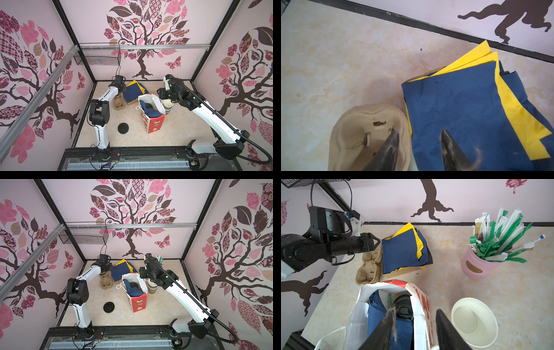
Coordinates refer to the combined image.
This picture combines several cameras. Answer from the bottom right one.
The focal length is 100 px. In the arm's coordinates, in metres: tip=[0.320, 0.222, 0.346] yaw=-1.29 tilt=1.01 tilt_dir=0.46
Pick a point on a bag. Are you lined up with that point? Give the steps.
Bag: at (358, 312)
Where the gripper would land if it went straight down: (425, 316)
Offset right in the image: about -0.145 m
Offset up in the image: about 0.007 m
Image right, in the arm's axes = (cos(yaw), sin(yaw)) = (cos(-1.29), sin(-1.29)) = (0.277, -0.961)
Image up, in the arm's axes = (-sin(yaw), cos(yaw)) = (0.961, 0.277)
Move = offset right * image right + offset up * image up = -0.145 * (0.277, -0.961) + 0.007 * (0.961, 0.277) = (-0.033, 0.141) m
Target = tip + move = (0.320, 0.222) + (-0.033, 0.141) = (0.287, 0.363) m
Length of the move = sqrt((-0.033)^2 + 0.141^2) = 0.145 m
Lined up (within 0.02 m)? 0.145 >= 0.02, so no
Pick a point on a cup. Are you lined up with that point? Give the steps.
Cup: at (403, 306)
Where the gripper would land if it went straight down: (425, 316)
Offset right in the image: about -0.079 m
Offset up in the image: about 0.027 m
Image right, in the arm's axes = (cos(yaw), sin(yaw)) = (cos(-1.29), sin(-1.29)) = (0.277, -0.961)
Image up, in the arm's axes = (-sin(yaw), cos(yaw)) = (0.961, 0.277)
Move = offset right * image right + offset up * image up = -0.079 * (0.277, -0.961) + 0.027 * (0.961, 0.277) = (0.004, 0.083) m
Target = tip + move = (0.320, 0.222) + (0.004, 0.083) = (0.324, 0.305) m
Length of the move = sqrt(0.004^2 + 0.083^2) = 0.083 m
Lined up (within 0.02 m)? 0.083 >= 0.02, so no
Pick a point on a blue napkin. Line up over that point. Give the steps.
Blue napkin: at (375, 312)
Where the gripper would land if it went straight down: (425, 316)
Offset right in the image: about -0.111 m
Offset up in the image: about 0.008 m
Image right, in the arm's axes = (cos(yaw), sin(yaw)) = (cos(-1.29), sin(-1.29)) = (0.277, -0.961)
Image up, in the arm's axes = (-sin(yaw), cos(yaw)) = (0.961, 0.277)
Move = offset right * image right + offset up * image up = -0.111 * (0.277, -0.961) + 0.008 * (0.961, 0.277) = (-0.023, 0.109) m
Target = tip + move = (0.320, 0.222) + (-0.023, 0.109) = (0.297, 0.331) m
Length of the move = sqrt((-0.023)^2 + 0.109^2) = 0.111 m
Lined up before moving (within 0.02 m)? 0.111 >= 0.02, so no
